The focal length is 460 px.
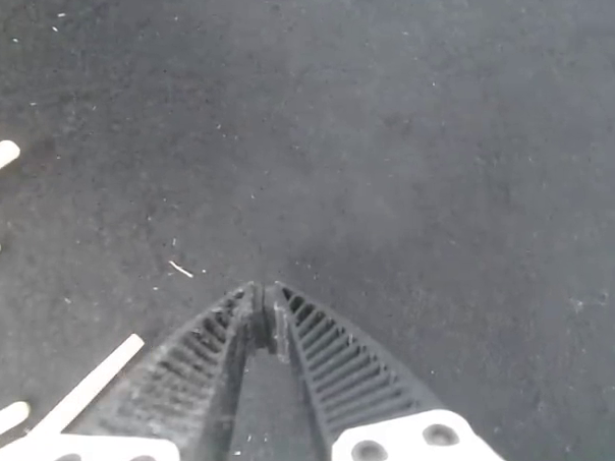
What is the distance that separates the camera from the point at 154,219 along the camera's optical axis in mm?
147

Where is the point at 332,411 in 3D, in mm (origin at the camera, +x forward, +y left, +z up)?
(89, -5, -35)

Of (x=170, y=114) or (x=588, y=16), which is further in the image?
(x=588, y=16)

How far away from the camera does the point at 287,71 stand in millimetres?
162

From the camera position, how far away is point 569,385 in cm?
16.1

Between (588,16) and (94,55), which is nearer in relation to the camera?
(94,55)

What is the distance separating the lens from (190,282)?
0.480 feet

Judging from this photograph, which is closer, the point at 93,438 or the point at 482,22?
the point at 93,438

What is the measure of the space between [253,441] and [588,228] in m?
0.138

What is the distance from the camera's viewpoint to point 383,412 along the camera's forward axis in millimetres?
88

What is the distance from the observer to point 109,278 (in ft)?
0.469

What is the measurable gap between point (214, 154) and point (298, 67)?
0.044m

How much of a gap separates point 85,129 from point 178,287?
0.196 feet

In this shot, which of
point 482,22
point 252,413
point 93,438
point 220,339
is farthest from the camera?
point 482,22

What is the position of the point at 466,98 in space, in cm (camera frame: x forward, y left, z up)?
(17.0, -5.8, 4.8)

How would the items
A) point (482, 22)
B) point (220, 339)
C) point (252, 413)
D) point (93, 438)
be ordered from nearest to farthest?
1. point (93, 438)
2. point (220, 339)
3. point (252, 413)
4. point (482, 22)

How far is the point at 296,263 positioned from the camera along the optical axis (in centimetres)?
15.2

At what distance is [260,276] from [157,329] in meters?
0.035

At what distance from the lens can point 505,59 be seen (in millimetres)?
175

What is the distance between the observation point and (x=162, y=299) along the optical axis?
144mm

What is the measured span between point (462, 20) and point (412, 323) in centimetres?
11.4

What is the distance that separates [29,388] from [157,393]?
70 mm

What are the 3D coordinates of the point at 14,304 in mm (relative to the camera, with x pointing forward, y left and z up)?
(138, 88, -22)
